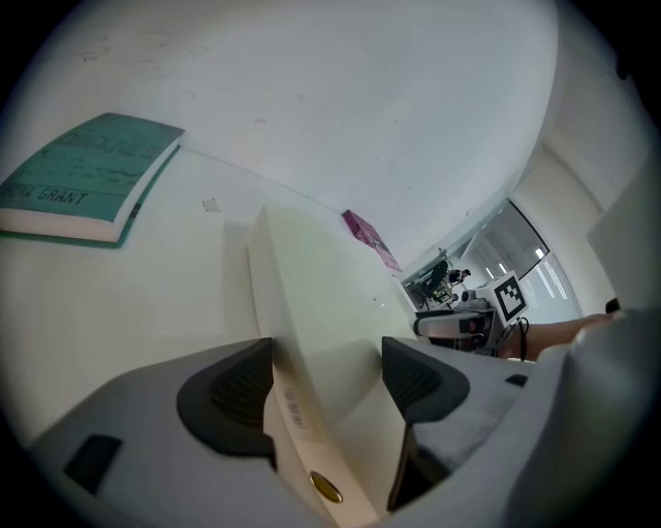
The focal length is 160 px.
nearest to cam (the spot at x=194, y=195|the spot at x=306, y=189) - the spot at x=194, y=195
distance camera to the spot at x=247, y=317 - 0.127m
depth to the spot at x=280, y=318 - 0.090m
